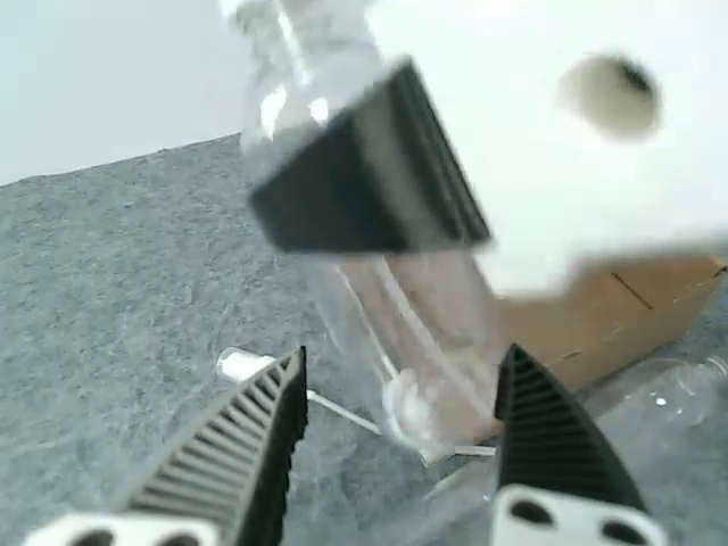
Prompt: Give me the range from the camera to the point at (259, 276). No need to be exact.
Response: About 0.28 m

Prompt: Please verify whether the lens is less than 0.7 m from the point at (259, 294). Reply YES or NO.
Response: YES

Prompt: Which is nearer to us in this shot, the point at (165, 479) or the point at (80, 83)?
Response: The point at (165, 479)

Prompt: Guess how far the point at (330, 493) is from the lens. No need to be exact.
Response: About 0.21 m

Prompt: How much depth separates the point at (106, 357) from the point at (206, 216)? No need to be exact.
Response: About 0.07 m

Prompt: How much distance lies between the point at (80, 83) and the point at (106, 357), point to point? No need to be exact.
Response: About 0.21 m

